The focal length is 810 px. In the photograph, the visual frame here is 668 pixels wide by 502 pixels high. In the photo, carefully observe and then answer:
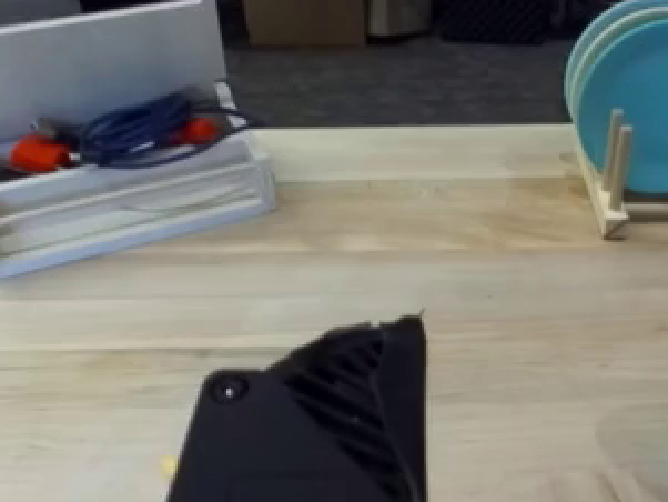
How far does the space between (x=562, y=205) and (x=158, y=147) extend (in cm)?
27.7

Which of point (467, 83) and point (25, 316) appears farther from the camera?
point (467, 83)

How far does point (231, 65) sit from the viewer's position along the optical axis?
3125mm

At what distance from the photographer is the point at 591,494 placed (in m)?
0.348

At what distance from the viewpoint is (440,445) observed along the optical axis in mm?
381

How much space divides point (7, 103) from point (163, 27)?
11.4cm

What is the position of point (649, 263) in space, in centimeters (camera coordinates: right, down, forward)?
(19.6, 0.7, 48.3)

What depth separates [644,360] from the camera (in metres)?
0.414

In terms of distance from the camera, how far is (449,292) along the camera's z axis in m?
0.478

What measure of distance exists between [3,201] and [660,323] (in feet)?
1.351

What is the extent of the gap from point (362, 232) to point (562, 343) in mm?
163

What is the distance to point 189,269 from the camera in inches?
20.43

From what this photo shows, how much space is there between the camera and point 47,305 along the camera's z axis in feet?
1.649

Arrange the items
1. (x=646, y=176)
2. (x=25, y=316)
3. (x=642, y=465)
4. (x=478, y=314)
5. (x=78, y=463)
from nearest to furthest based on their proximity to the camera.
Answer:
(x=642, y=465)
(x=78, y=463)
(x=478, y=314)
(x=25, y=316)
(x=646, y=176)

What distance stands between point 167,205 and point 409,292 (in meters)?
0.188

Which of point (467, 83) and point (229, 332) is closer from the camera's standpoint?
point (229, 332)

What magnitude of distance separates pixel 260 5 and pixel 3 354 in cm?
289.5

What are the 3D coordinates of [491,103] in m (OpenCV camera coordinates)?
(0.535, -0.499, 2.705)

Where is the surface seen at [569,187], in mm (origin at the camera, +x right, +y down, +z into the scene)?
(169, -45, 566)

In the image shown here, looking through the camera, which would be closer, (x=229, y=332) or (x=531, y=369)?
(x=531, y=369)

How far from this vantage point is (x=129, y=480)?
38.2cm

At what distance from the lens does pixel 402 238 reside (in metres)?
0.530

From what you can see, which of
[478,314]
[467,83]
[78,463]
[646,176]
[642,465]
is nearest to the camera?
[642,465]
